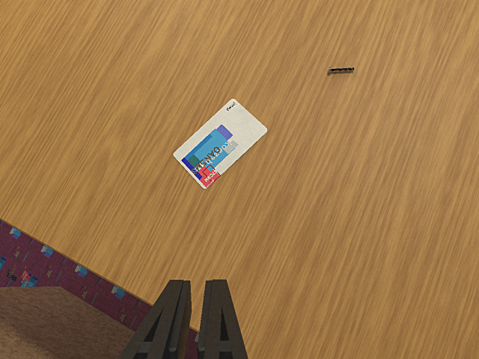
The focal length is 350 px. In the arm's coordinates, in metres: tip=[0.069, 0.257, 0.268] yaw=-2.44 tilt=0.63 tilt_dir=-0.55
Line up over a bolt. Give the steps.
Bolt: at (340, 69)
Going straight down, the gripper lands at: (276, 287)
Error right in the picture ≈ 0.071 m
Error up in the picture ≈ 0.205 m
Picture right, in the arm's axes = (cos(yaw), sin(yaw)) = (cos(-2.44), sin(-2.44)) = (-0.764, -0.645)
Picture up, in the arm's axes = (-sin(yaw), cos(yaw)) = (0.645, -0.764)
Move = error right × picture right + error up × picture up = 0.071 × (-0.764, -0.645) + 0.205 × (0.645, -0.764) = (0.078, -0.202) m
Target = tip + move = (0.069, 0.257) + (0.078, -0.202) = (0.147, 0.055) m
Distance to move = √(0.078² + (-0.202)²) = 0.217 m
Lined up before moving (within 0.02 m)? 0.217 ≥ 0.02, so no
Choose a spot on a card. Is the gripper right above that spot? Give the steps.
Card: at (219, 143)
Going straight down, the gripper lands at: (276, 287)
Error right in the picture ≈ -0.051 m
Error up in the picture ≈ 0.139 m
Picture right, in the arm's axes = (cos(yaw), sin(yaw)) = (cos(-2.44), sin(-2.44)) = (-0.764, -0.645)
Picture up, in the arm's axes = (-sin(yaw), cos(yaw)) = (0.645, -0.764)
Move = error right × picture right + error up × picture up = -0.051 × (-0.764, -0.645) + 0.139 × (0.645, -0.764) = (0.129, -0.073) m
Target = tip + move = (0.069, 0.257) + (0.129, -0.073) = (0.198, 0.184) m
Distance to move = √(0.129² + (-0.073)²) = 0.148 m
Lined up (within 0.02 m)? 0.148 ≥ 0.02, so no
